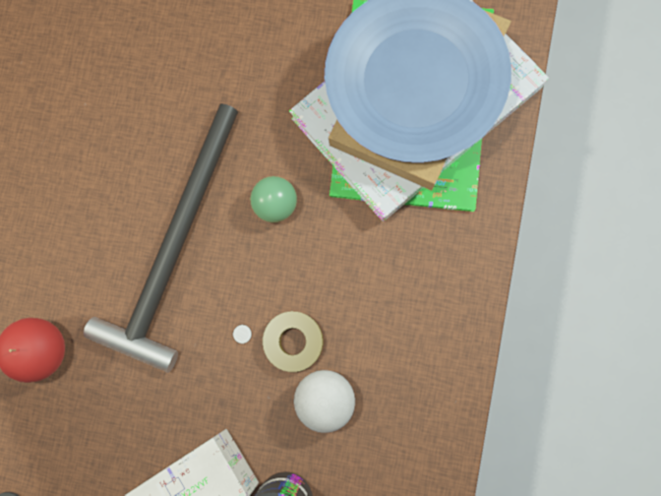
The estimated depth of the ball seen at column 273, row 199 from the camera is seventy-three centimetres.
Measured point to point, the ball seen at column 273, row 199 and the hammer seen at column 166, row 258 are fifteen centimetres apart.
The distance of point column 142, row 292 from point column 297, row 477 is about twenty-eight centimetres.
